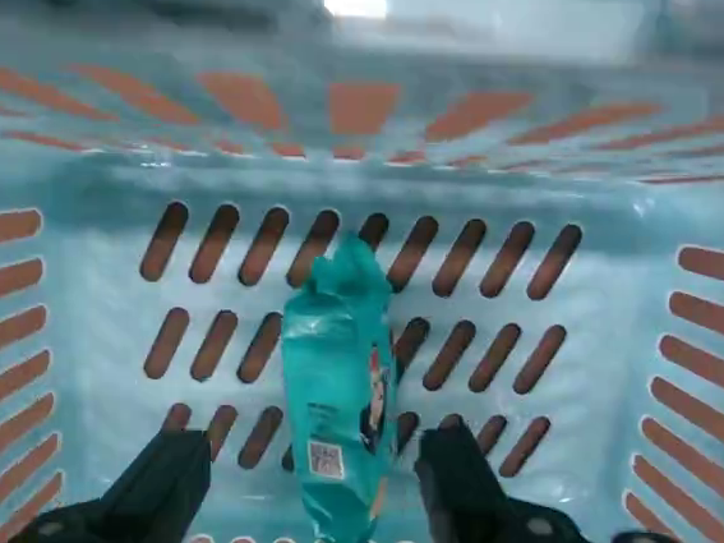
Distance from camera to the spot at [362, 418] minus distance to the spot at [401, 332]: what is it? -45 millimeters
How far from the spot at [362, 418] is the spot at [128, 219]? 131 millimeters
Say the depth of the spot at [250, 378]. 232 millimeters
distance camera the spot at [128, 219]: 212 millimeters
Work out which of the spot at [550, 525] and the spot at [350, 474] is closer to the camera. the spot at [550, 525]
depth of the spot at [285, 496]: 244 millimeters
